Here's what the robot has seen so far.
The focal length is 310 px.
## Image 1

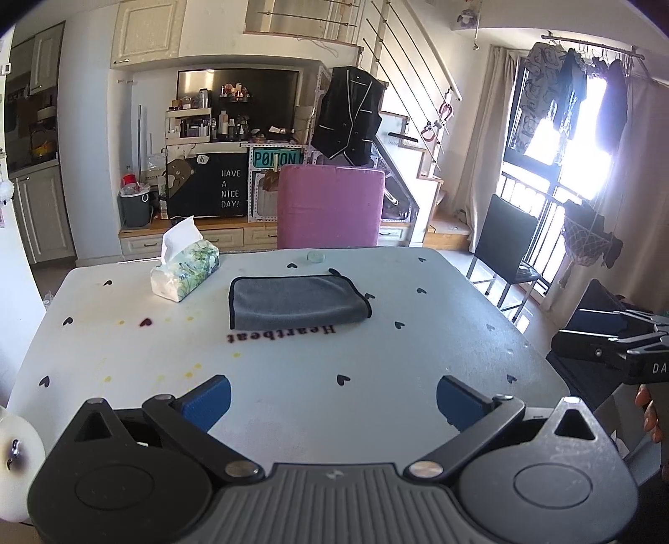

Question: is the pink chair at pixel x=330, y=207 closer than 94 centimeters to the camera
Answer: No

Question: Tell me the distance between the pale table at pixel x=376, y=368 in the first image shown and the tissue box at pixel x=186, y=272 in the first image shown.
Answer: 45 centimeters

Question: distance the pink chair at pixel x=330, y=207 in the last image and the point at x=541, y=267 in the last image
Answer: 201 centimeters

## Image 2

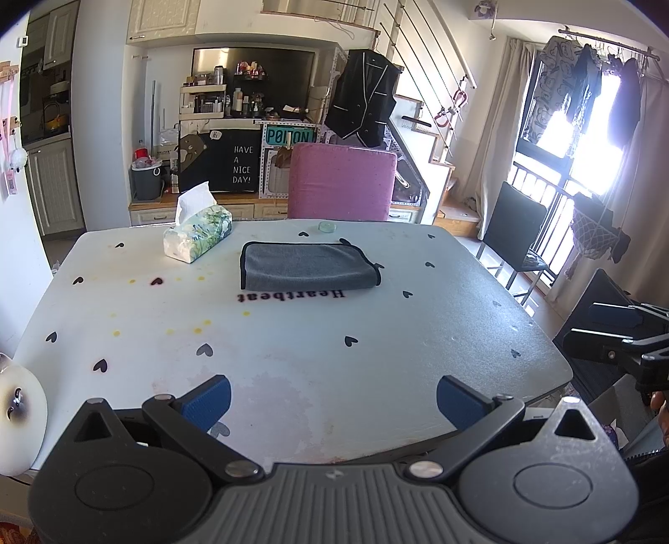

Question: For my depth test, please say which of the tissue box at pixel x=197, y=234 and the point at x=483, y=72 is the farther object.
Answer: The point at x=483, y=72

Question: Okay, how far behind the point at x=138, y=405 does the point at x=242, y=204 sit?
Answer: 179 centimeters

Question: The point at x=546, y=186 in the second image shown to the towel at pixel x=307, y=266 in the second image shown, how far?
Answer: 274 centimeters

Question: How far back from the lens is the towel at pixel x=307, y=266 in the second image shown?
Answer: 70 centimeters

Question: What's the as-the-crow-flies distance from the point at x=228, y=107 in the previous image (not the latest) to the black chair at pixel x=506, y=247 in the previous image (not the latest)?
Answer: 210 centimeters

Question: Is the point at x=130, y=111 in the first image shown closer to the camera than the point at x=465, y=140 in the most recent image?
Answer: Yes

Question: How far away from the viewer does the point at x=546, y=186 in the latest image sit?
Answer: 223 centimeters

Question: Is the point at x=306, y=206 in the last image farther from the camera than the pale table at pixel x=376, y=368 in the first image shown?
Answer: Yes

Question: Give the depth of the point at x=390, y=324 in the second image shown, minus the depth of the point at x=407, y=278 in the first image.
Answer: -25 centimeters

